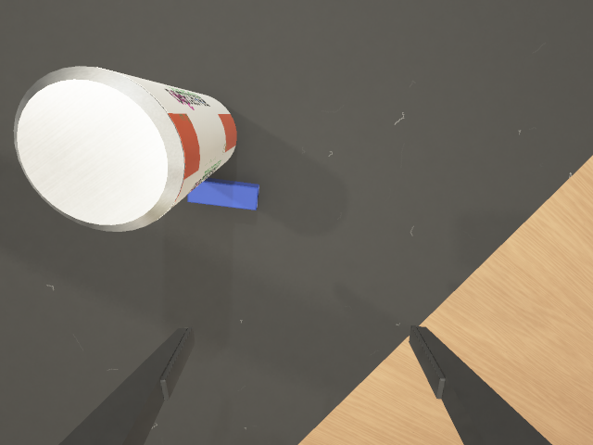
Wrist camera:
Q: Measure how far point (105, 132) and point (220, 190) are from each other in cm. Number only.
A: 13
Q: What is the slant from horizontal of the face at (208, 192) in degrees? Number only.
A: 0
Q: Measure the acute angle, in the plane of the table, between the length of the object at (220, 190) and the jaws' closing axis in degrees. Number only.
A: 9
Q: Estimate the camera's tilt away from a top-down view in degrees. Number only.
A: 20
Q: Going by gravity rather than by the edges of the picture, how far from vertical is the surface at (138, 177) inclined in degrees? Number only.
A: 90
